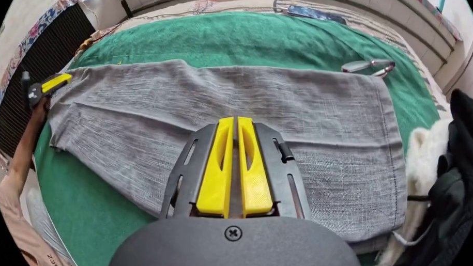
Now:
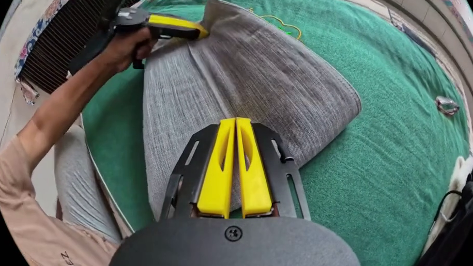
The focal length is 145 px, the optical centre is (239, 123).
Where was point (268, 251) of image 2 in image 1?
on the gripper
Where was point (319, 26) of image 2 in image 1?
[161, 58]
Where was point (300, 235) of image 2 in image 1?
on the gripper
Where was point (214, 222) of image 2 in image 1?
on the gripper
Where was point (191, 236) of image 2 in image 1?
on the gripper
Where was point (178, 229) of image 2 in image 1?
on the gripper
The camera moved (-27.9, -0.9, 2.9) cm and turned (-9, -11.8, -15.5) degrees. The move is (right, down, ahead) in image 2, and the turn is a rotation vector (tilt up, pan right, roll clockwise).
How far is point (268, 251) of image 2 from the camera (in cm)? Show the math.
In image 1: it moves with the camera, so can't triangulate
Depth ~ 3.9 cm
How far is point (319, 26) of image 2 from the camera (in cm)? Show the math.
In image 1: (161, 58)
Lens distortion: too large to triangulate
Depth ~ 28.6 cm
